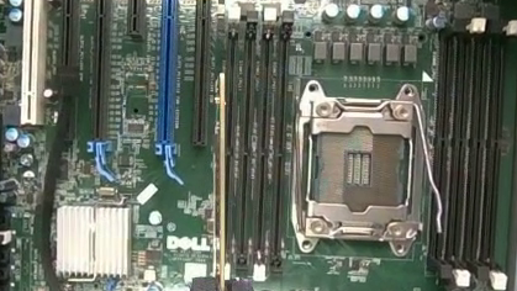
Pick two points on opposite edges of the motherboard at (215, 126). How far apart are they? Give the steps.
Physical size ≈ 30.5 cm
Edges: (5, 123), (513, 132)
Size in pixels = √((513 − 5)² + (132 − 123)²) = 508 px
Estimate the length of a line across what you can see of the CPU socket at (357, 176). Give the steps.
Physical size ≈ 8.3 cm
Edges: (355, 239), (361, 98)
Size in pixels = √((361 − 355)² + (239 − 98)²) = 141 px
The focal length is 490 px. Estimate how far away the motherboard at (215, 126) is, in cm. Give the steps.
Distance from the camera = focal length × physical size ÷ size in pixels = 490 × 30.5 ÷ 508 = 29.4 cm
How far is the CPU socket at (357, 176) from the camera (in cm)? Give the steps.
Distance from the camera = focal length × physical size ÷ size in pixels = 490 × 8.3 ÷ 141 = 28.8 cm
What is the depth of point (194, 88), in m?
0.293
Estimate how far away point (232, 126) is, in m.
0.293
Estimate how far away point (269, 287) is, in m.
0.297
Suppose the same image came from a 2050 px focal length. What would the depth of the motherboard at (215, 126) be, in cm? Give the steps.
Distance from the camera = focal length × physical size ÷ size in pixels = 2050 × 30.5 ÷ 508 = 123.1 cm
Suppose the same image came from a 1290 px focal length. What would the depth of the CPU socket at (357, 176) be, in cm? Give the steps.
Distance from the camera = focal length × physical size ÷ size in pixels = 1290 × 8.3 ÷ 141 = 75.9 cm
